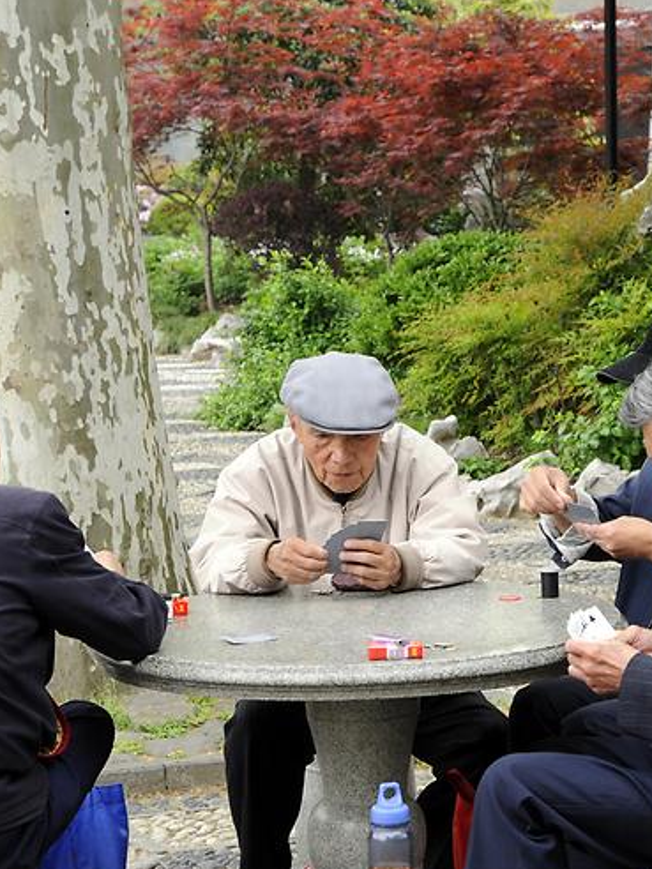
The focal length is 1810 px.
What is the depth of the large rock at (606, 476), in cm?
1085.9
